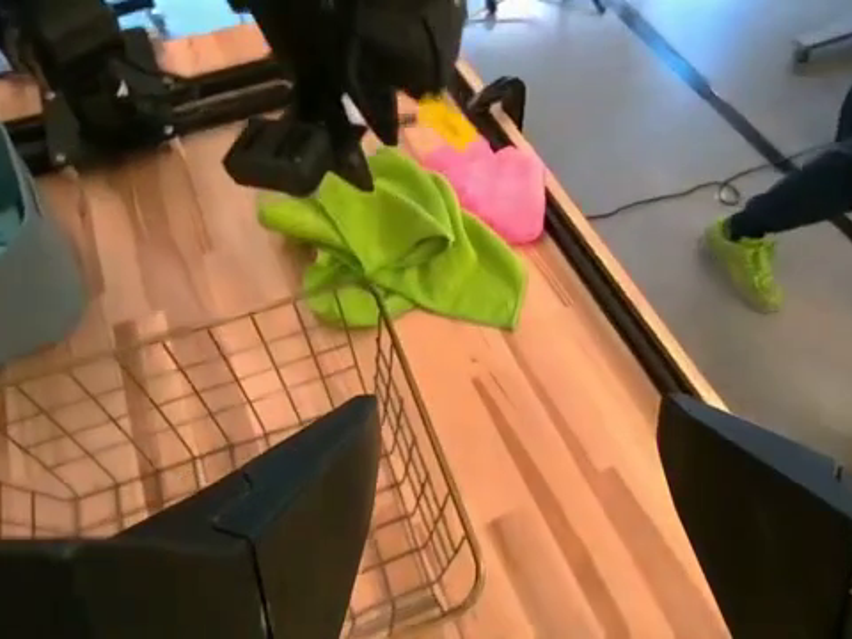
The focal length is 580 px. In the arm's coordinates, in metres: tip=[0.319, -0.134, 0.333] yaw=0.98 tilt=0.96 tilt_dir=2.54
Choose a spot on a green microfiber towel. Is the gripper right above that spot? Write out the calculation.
Green microfiber towel: at (396, 238)
Going straight down, the gripper lands at: (476, 627)
Gap right in the picture ≈ -0.075 m
Gap up in the picture ≈ 0.307 m
Picture right, in the arm's axes = (cos(yaw), sin(yaw)) = (cos(0.98), sin(0.98)) = (0.557, 0.830)
Picture up, in the arm's axes = (-sin(yaw), cos(yaw)) = (-0.830, 0.557)
Move = gap right · picture right + gap up · picture up = -0.075 · (0.557, 0.830) + 0.307 · (-0.830, 0.557) = (-0.297, 0.109) m
New position = tip + move = (0.319, -0.134) + (-0.297, 0.109) = (0.022, -0.025) m
Length of the move = √((-0.297)² + 0.109²) = 0.316 m
Lined up (within 0.02 m)? 0.316 ≥ 0.02, so no
